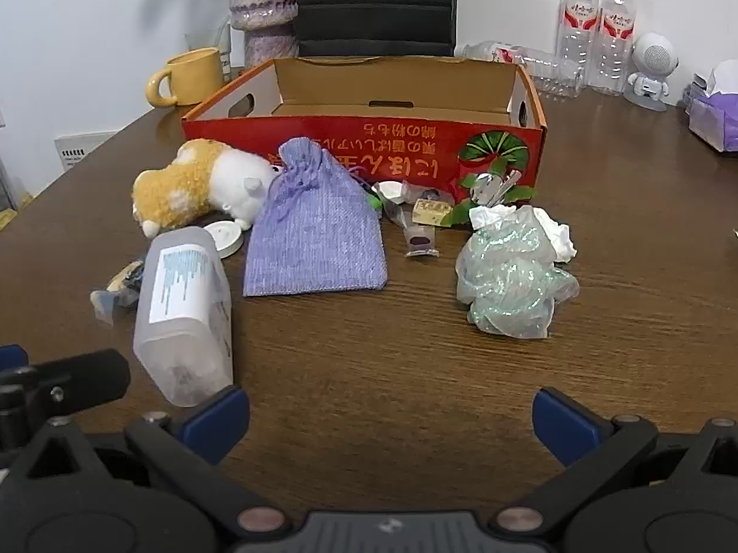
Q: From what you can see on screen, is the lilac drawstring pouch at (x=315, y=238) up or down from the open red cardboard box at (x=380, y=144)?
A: down
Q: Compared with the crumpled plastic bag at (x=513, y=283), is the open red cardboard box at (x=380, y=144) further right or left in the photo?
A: left
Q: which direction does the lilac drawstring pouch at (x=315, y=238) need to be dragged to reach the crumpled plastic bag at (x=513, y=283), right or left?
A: right
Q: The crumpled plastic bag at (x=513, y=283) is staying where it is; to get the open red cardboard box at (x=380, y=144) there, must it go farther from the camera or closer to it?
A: closer
